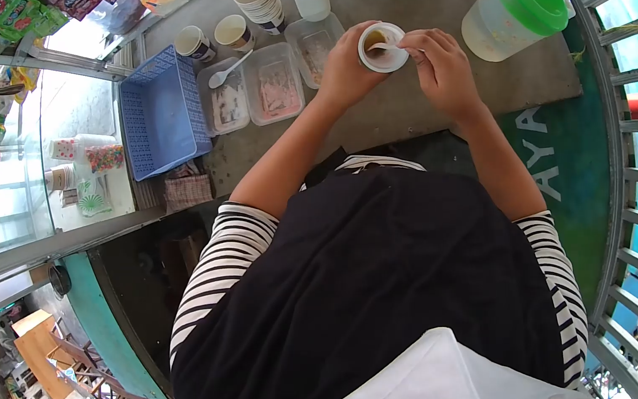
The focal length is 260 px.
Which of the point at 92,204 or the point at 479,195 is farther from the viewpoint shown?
the point at 92,204

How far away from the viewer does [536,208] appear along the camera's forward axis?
276mm

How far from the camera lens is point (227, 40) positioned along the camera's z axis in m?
0.463

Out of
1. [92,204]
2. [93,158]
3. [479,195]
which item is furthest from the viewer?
[92,204]

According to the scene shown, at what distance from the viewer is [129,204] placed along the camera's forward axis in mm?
515

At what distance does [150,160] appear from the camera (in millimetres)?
573

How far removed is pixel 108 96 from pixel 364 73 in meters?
0.658

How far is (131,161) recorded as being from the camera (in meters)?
0.514

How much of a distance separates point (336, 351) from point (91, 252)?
1.110 m

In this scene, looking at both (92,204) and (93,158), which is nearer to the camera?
(93,158)

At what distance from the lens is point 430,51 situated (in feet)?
0.757

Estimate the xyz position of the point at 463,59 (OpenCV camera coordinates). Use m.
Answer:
(0.164, -0.159, 0.230)

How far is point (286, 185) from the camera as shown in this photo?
1.226ft

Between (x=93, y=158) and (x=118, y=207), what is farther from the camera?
(x=118, y=207)

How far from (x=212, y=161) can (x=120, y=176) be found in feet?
0.841

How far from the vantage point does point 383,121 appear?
1.724 ft

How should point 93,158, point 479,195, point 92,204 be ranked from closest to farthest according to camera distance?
point 479,195, point 93,158, point 92,204

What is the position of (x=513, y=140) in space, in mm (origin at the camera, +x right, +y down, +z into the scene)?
(944, -283, 975)

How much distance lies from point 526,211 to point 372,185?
9.86 inches

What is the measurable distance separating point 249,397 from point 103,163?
0.581 meters

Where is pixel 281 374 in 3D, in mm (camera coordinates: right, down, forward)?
(-26, 119, 146)

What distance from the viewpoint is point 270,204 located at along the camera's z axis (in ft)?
1.211

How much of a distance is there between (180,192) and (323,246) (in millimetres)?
505
